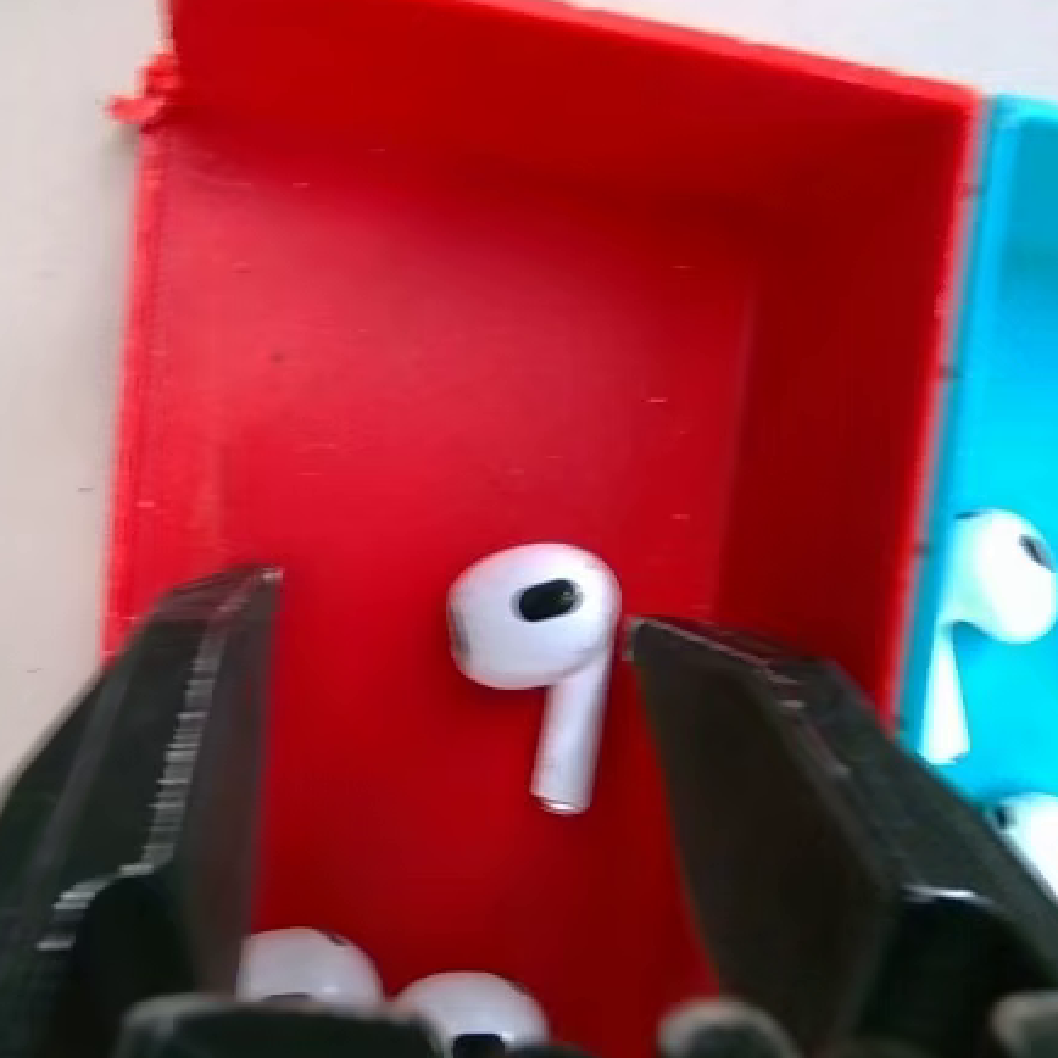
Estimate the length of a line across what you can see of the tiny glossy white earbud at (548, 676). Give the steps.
Physical span ≈ 1.7 cm
Endpoints: (456, 662), (608, 686)
Span in the image = √((608 - 456)² + (686 - 662)²) = 154 px
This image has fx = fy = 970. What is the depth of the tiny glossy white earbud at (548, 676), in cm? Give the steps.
Depth = focal length · physical span / span in the image = 970 · 1.7 / 154 = 10.7 cm
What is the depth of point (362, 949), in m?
0.11
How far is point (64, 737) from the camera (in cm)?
6.9
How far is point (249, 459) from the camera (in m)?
0.10
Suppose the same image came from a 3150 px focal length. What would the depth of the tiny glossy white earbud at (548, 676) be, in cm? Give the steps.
Depth = focal length · physical span / span in the image = 3150 · 1.7 / 154 = 34.8 cm
